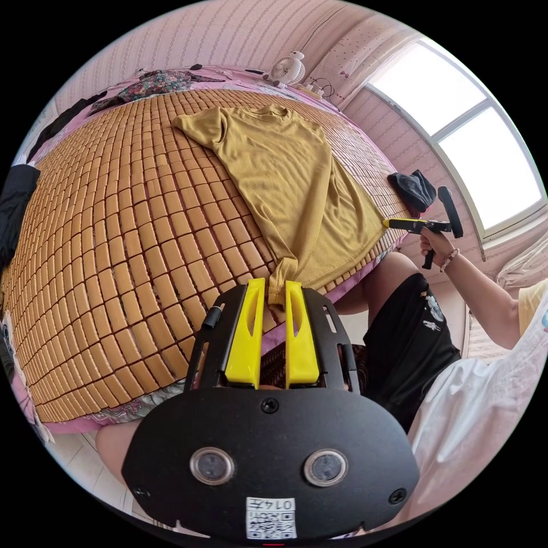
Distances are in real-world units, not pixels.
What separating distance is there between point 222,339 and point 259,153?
35.9cm

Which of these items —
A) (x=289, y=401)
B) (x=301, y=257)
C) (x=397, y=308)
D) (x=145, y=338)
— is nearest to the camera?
(x=289, y=401)

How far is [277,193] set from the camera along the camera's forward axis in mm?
260

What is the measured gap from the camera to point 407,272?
13.01 inches

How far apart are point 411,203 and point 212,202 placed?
0.810 meters

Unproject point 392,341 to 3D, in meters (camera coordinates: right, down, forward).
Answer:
(0.235, 0.124, 0.262)

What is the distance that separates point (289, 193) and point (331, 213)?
0.099 m

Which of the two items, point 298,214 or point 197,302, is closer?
point 197,302

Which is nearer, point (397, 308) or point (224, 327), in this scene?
point (224, 327)

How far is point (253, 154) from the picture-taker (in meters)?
0.270

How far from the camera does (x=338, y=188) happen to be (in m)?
0.336

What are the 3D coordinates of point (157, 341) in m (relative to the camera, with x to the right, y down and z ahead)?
(-0.131, 0.067, 0.141)

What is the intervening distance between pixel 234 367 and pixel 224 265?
149mm

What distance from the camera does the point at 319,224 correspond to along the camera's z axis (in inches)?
10.16

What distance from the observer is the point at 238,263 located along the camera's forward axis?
0.201 meters

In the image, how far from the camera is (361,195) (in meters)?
0.376

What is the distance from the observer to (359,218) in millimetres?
335

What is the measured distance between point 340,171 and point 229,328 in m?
0.486

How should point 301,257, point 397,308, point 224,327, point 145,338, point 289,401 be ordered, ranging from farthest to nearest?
1. point 397,308
2. point 301,257
3. point 145,338
4. point 224,327
5. point 289,401

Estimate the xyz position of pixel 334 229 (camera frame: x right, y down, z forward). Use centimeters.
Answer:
(11.1, -9.6, 28.6)

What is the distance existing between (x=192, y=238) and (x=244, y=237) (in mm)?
71

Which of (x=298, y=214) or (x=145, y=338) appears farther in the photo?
(x=298, y=214)

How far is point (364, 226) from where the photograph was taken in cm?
32.9
